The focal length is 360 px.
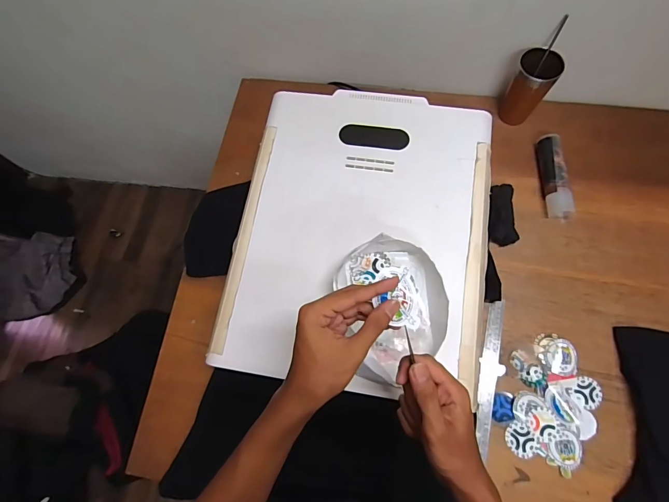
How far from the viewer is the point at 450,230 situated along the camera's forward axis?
577 millimetres

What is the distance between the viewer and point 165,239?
5.531ft

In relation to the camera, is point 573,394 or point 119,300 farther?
point 119,300

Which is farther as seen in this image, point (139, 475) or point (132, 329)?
point (132, 329)

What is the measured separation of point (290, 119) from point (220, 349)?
42.0 cm

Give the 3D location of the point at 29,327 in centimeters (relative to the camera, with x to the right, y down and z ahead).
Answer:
(-131.9, 33.1, 156.3)

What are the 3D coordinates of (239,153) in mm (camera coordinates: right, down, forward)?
(-225, -231, 855)

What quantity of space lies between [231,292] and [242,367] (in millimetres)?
117

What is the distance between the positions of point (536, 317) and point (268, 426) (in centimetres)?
57.6

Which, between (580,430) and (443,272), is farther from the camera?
(580,430)

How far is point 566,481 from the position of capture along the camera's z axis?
60.9 centimetres

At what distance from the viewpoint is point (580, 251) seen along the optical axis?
2.384 ft

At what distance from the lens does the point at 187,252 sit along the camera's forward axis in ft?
2.463

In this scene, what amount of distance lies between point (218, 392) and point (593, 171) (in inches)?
34.70

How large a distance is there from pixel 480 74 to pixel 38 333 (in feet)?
6.333

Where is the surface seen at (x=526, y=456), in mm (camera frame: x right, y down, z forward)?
(331, 355, 624)

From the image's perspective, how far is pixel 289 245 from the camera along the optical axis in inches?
22.78

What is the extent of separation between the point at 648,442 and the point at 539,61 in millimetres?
714

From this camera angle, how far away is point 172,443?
26.23 inches

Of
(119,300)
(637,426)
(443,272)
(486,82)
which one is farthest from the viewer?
(119,300)

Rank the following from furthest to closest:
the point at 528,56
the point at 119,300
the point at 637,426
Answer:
the point at 119,300 → the point at 528,56 → the point at 637,426

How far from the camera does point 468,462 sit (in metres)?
0.346

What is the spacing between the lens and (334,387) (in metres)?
0.338
